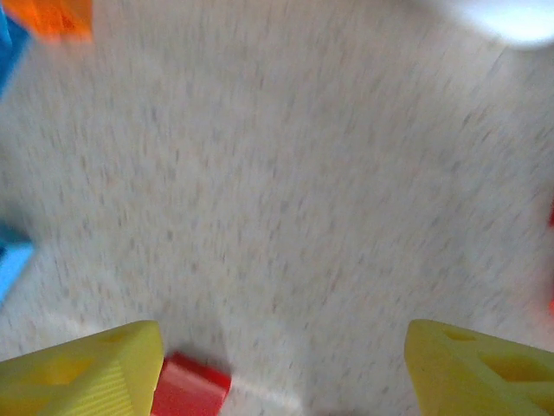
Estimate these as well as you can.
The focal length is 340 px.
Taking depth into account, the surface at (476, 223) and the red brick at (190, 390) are 20 centimetres apart.
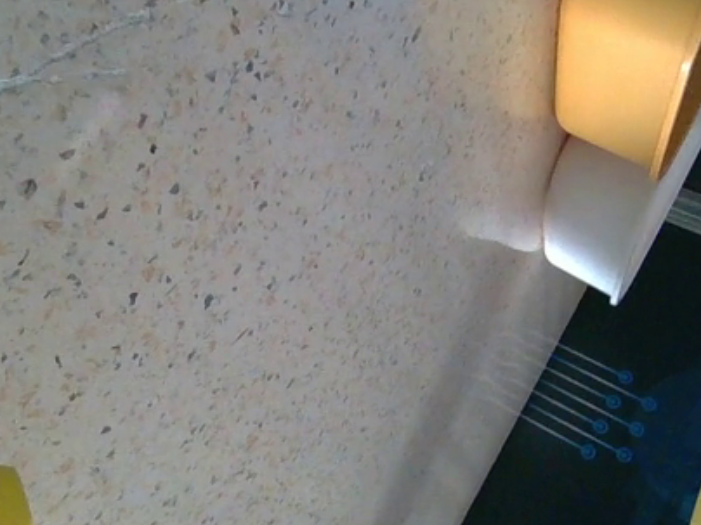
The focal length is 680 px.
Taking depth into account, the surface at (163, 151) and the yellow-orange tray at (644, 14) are 22 centimetres apart.
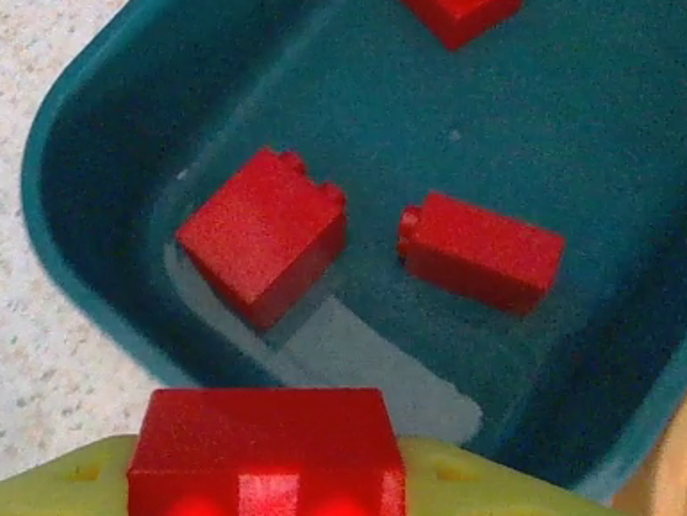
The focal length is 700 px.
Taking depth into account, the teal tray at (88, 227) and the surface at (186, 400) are 12 centimetres apart.
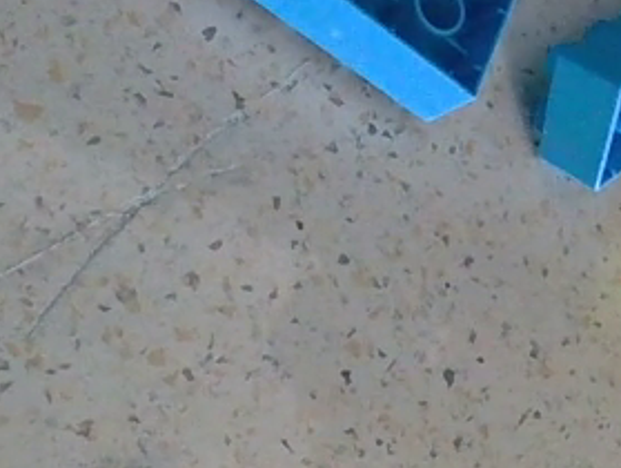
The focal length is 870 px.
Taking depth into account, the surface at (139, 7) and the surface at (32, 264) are 6 centimetres apart.
